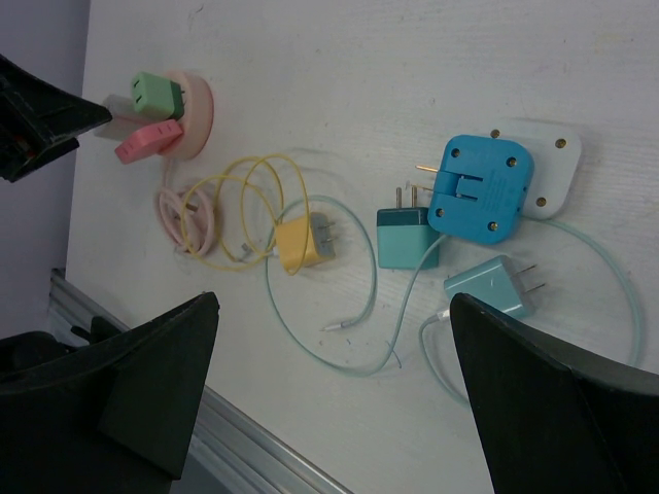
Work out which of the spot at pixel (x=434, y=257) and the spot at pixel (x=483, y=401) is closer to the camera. the spot at pixel (x=483, y=401)
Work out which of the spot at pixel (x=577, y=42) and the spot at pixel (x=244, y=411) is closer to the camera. the spot at pixel (x=577, y=42)
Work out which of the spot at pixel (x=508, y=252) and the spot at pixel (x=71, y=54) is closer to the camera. the spot at pixel (x=508, y=252)
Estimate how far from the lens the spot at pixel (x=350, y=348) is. 13.8 inches
